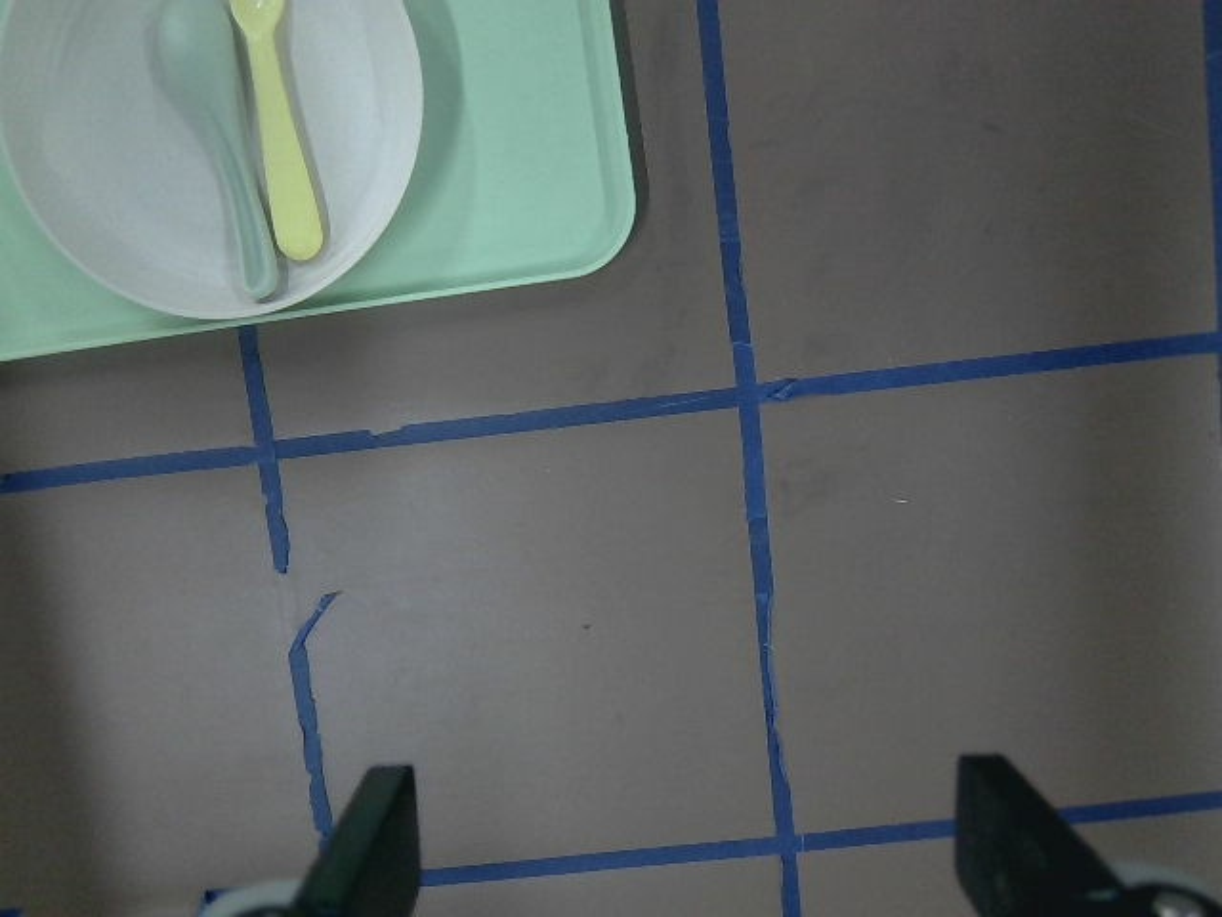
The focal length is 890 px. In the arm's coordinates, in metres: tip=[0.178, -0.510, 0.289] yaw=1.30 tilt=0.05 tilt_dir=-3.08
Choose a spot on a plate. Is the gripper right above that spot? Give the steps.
Plate: pixel (117, 180)
Going straight down, the gripper lands at: (653, 542)
Offset right in the picture ≈ -0.258 m
Offset up in the picture ≈ 0.186 m
Picture right, in the arm's axes = (cos(yaw), sin(yaw)) = (cos(1.30), sin(1.30)) = (0.267, 0.964)
Picture up, in the arm's axes = (-sin(yaw), cos(yaw)) = (-0.964, 0.267)
Move = offset right × picture right + offset up × picture up = -0.258 × (0.267, 0.964) + 0.186 × (-0.964, 0.267) = (-0.248, -0.199) m
Target = tip + move = (0.178, -0.510) + (-0.248, -0.199) = (-0.070, -0.709) m
Length of the move = √((-0.248)² + (-0.199)²) = 0.318 m
Lined up (within 0.02 m)? 0.318 ≥ 0.02, so no
